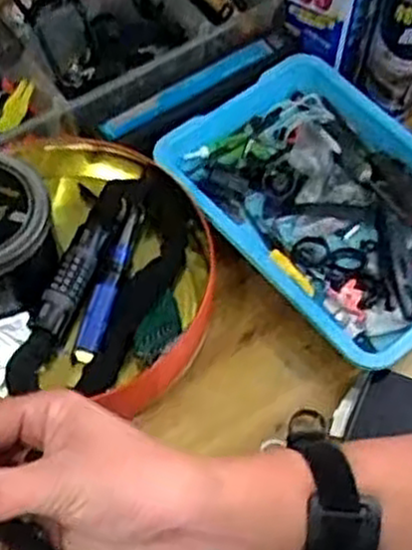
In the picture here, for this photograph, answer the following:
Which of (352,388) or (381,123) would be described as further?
(381,123)

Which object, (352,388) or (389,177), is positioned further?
(389,177)

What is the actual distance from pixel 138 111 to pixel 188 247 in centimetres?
15.8

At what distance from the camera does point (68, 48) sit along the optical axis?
86.7 cm

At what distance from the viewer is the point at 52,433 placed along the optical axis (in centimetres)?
36.3

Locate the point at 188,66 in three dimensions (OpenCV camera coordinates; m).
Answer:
(-0.019, -0.223, 0.882)

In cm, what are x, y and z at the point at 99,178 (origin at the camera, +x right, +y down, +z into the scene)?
(-10.9, -9.7, 82.3)

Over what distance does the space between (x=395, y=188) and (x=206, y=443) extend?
322 mm

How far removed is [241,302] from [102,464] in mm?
426

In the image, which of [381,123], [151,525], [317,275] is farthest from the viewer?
[381,123]

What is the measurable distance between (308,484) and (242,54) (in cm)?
61.3

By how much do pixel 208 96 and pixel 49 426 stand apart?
22.45 inches

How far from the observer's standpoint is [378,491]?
37.3 centimetres

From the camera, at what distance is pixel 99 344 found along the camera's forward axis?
2.331 feet

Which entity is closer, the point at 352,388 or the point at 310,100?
the point at 352,388

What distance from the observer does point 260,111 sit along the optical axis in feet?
2.806

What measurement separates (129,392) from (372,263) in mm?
274

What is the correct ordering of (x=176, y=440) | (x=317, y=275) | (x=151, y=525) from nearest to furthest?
(x=151, y=525) → (x=176, y=440) → (x=317, y=275)

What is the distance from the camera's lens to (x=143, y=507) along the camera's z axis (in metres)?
0.342

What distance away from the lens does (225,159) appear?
0.831m

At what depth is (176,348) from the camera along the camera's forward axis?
28.47 inches

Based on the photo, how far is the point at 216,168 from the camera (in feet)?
2.708

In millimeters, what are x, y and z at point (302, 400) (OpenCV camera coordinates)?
(91, 118, 732)
